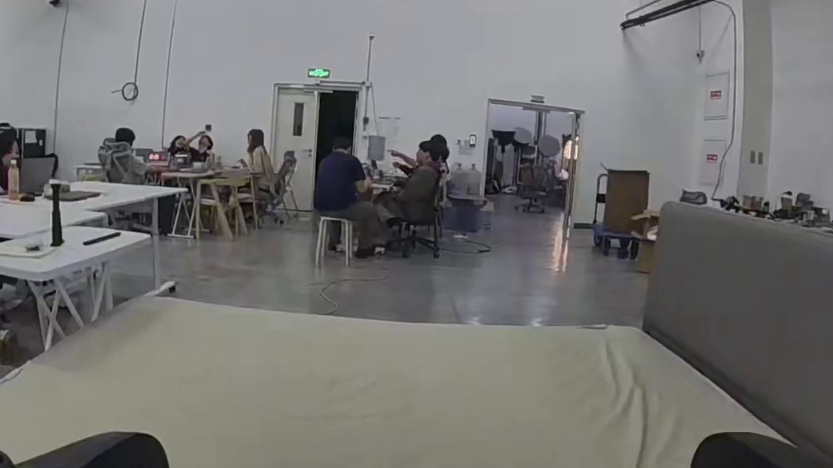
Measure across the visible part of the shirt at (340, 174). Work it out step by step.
True span ≈ 56.1 cm
Endpoints: (337, 211), (343, 151)
Span in pixels = sqrt((343 - 337)^2 + (211 - 151)^2) = 60 px
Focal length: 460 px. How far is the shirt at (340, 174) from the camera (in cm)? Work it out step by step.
Depth = focal length * true span / span in pixels = 460 * 56.1 / 60 = 430.1 cm
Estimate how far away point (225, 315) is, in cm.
148.4
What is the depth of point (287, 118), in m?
7.059
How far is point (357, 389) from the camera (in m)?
1.102
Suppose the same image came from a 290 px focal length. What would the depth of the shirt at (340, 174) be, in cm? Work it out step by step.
Depth = focal length * true span / span in pixels = 290 * 56.1 / 60 = 271.1 cm
